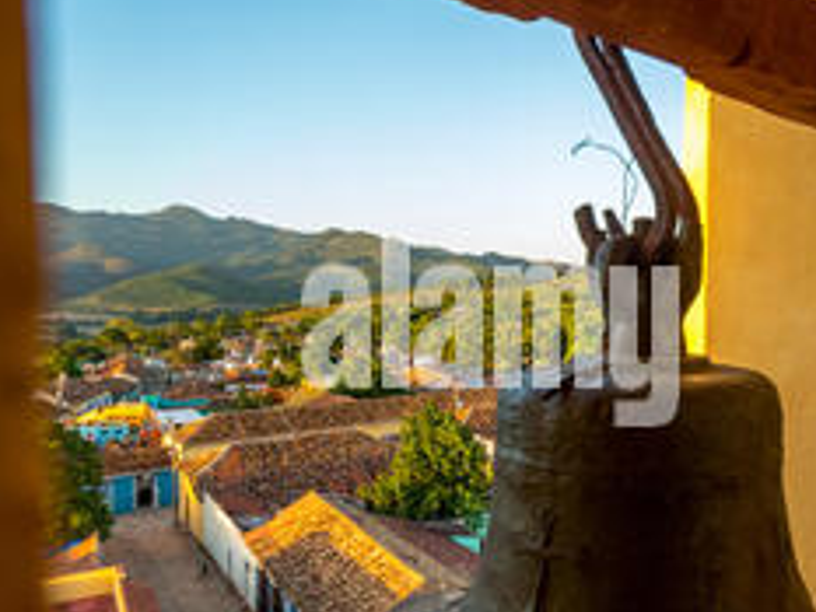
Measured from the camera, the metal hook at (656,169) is 102.4 centimetres away.
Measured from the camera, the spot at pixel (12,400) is 44.9 centimetres away.
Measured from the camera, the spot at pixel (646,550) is 99.2 centimetres away.
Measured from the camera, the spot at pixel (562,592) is 99.8 centimetres away.
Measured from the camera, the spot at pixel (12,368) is 44.7 centimetres away.
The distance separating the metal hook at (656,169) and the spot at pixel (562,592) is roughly 46.5 centimetres.
